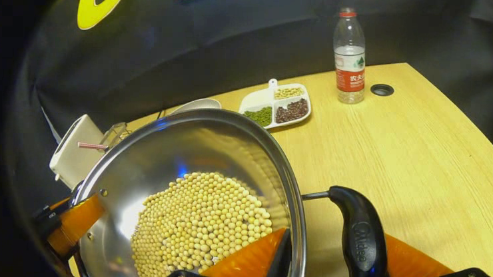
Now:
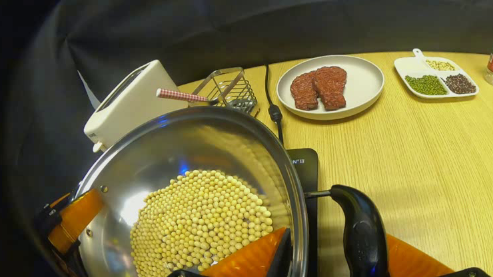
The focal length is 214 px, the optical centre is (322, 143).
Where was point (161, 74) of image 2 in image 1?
[89, 125]
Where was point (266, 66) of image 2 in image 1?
[161, 111]
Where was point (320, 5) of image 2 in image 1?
[186, 56]
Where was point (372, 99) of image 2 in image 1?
hidden
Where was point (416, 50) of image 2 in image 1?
[272, 81]
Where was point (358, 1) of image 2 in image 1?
[213, 46]
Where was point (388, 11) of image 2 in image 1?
[240, 49]
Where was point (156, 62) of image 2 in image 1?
[86, 116]
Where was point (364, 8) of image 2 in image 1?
[219, 51]
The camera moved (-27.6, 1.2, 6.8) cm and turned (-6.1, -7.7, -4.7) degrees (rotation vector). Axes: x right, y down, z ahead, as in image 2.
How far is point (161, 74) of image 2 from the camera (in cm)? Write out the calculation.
In image 1: (89, 125)
Lens distortion: too large to triangulate
Depth by eye ~ 31.8 cm
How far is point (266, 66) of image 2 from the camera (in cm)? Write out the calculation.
In image 1: (161, 111)
Lens distortion: too large to triangulate
Depth by eye ~ 50.7 cm
